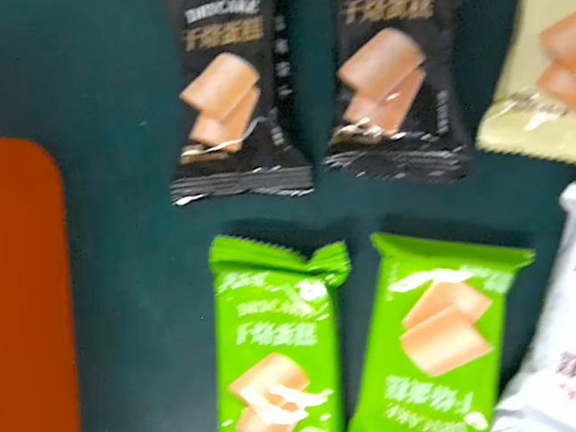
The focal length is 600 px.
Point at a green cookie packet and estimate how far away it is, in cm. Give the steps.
Pixel: (429, 385)
Endpoints: (367, 360), (498, 377)
Apparent span = √((498 - 367)² + (377 - 360)²) = 132 px
Actual span ≈ 4.4 cm
Depth = focal length × actual span / apparent span = 600 × 4.4 / 132 = 20.0 cm
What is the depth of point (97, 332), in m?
0.249
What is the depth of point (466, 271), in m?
0.200
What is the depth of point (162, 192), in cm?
24.1
